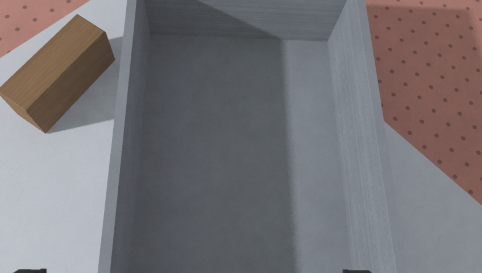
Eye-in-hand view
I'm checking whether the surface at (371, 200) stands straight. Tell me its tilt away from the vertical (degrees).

0

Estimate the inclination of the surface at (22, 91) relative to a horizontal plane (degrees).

0

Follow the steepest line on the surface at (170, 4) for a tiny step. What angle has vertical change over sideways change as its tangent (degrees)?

90

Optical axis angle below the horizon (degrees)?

67

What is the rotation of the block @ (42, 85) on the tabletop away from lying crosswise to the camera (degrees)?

57

